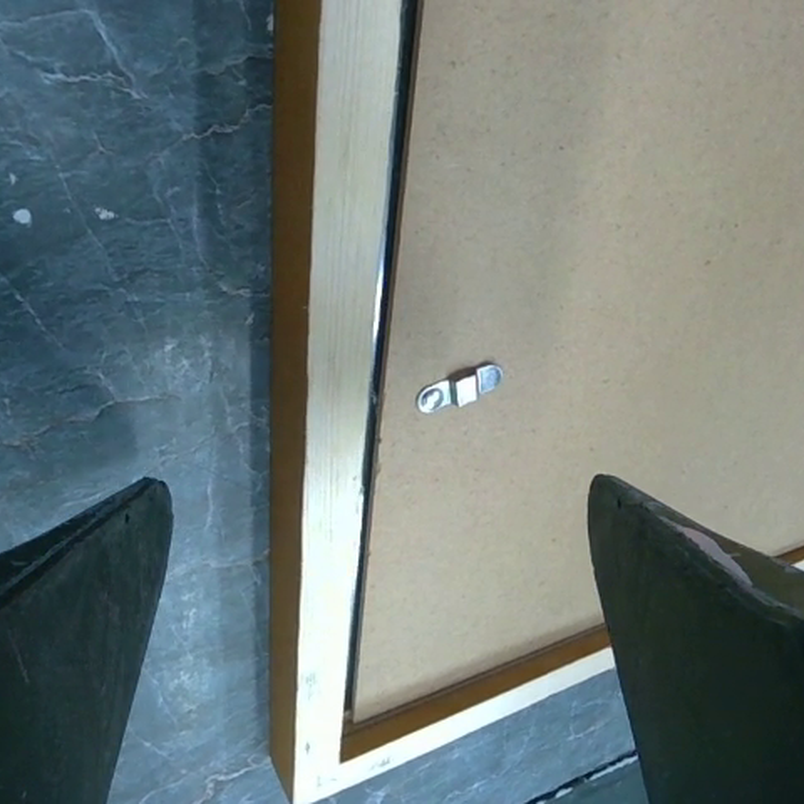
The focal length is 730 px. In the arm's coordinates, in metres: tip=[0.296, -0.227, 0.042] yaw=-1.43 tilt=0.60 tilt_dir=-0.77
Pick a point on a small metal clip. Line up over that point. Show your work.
Small metal clip: at (459, 389)
Spot straight below the gripper: (337, 451)
Error right in the picture ~ 0.037 m
Error up in the picture ~ 0.004 m
Picture right, in the arm's axes = (cos(yaw), sin(yaw)) = (cos(-1.43), sin(-1.43)) = (0.140, -0.990)
Picture up, in the arm's axes = (-sin(yaw), cos(yaw)) = (0.990, 0.140)
Move = error right * picture right + error up * picture up = 0.037 * (0.140, -0.990) + 0.004 * (0.990, 0.140) = (0.009, -0.036) m
Target = tip + move = (0.296, -0.227) + (0.009, -0.036) = (0.305, -0.263) m
Length of the move = sqrt(0.009**2 + (-0.036)**2) = 0.037 m
Lined up to begin with (within 0.02 m)? 0.037 >= 0.02, so no
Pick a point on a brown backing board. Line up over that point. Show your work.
Brown backing board: at (741, 230)
Spot straight below the gripper: (337, 451)
Error right in the picture ~ 0.129 m
Error up in the picture ~ 0.030 m
Picture right, in the arm's axes = (cos(yaw), sin(yaw)) = (cos(-1.43), sin(-1.43)) = (0.140, -0.990)
Picture up, in the arm's axes = (-sin(yaw), cos(yaw)) = (0.990, 0.140)
Move = error right * picture right + error up * picture up = 0.129 * (0.140, -0.990) + 0.030 * (0.990, 0.140) = (0.048, -0.124) m
Target = tip + move = (0.296, -0.227) + (0.048, -0.124) = (0.344, -0.351) m
Length of the move = sqrt(0.048**2 + (-0.124)**2) = 0.133 m
Lined up to begin with (within 0.02 m)? 0.133 >= 0.02, so no
